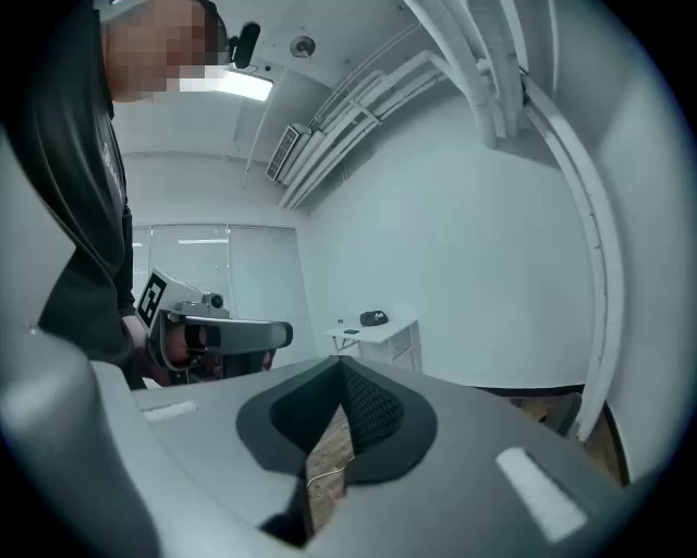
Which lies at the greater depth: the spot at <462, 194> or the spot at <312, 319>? spot at <312, 319>
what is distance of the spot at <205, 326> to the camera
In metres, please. 0.13
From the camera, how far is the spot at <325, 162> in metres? 1.96
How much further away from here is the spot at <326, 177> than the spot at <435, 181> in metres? 1.33
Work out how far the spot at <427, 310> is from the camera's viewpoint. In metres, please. 1.50
